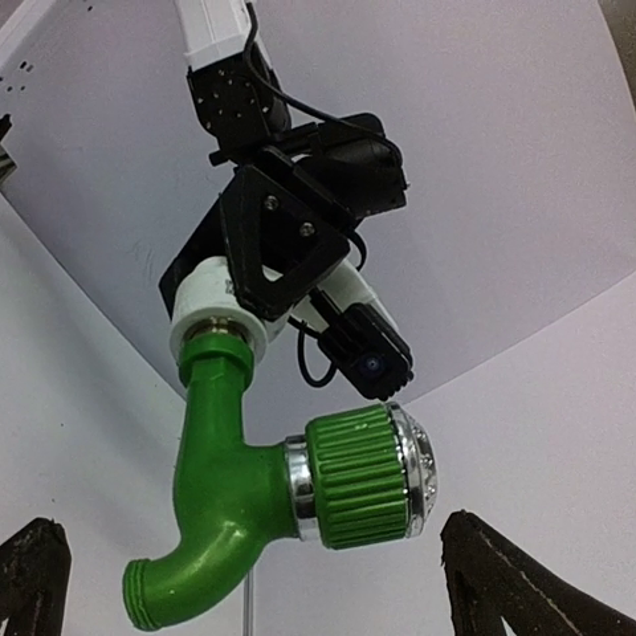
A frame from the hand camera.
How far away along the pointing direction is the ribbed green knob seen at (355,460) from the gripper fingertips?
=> Around 1.7cm to go.
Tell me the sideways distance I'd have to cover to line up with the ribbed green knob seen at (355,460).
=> That's 2.3cm right.
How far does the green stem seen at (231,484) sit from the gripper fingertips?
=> My estimate: 2.3cm.
